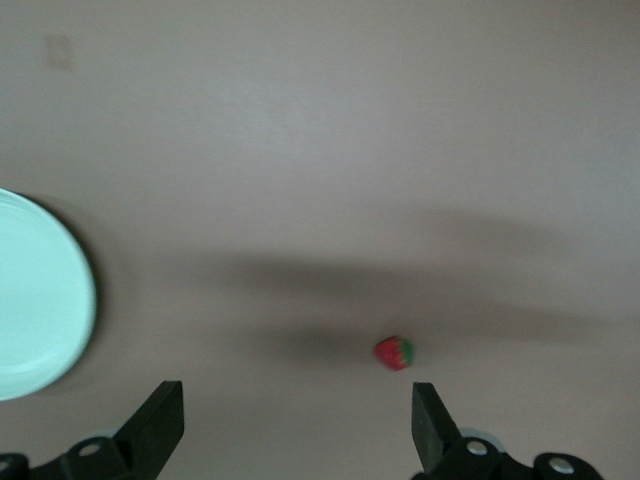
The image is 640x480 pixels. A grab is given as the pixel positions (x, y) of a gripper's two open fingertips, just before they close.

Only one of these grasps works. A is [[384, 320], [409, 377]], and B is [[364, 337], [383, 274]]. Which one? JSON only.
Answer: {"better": "A", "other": "misses"}

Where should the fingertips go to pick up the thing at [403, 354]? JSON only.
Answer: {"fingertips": [[385, 328], [402, 371]]}

